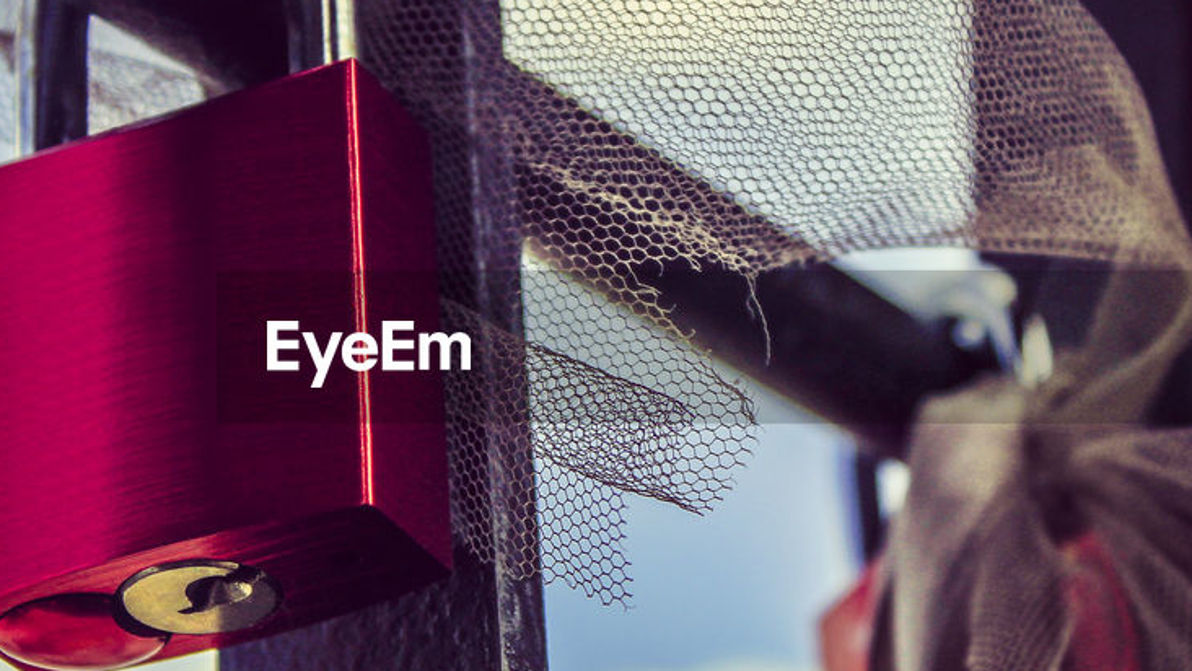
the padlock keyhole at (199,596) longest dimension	13 millimeters
